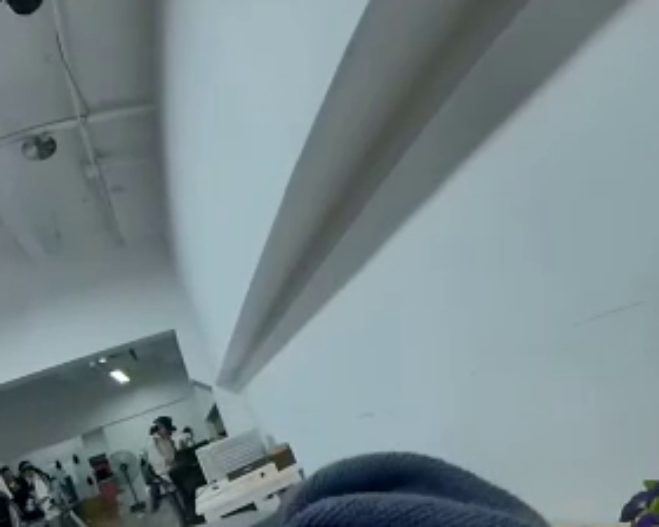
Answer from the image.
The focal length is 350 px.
1. What's the distance to point x=323, y=278 from the camera position? (Unit: m) Round it.
1.0 meters
2. What's the distance to point x=253, y=436 from the camera position? (Unit: m) Round it.
1.9 meters
3. What's the distance to point x=123, y=457 from the camera position? (Unit: m) Round it.
3.8 meters
